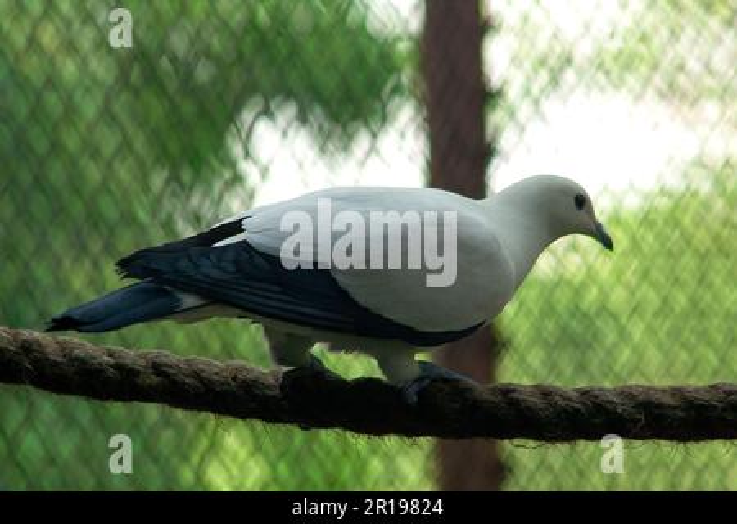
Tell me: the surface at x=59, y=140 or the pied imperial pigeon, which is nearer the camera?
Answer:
The pied imperial pigeon.
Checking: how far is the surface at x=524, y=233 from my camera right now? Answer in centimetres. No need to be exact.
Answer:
132 centimeters.
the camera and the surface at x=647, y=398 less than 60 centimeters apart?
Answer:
No.
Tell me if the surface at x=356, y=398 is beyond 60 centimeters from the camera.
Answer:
Yes.
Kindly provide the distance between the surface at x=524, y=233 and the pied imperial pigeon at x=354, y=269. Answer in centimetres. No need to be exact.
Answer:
16 centimeters.
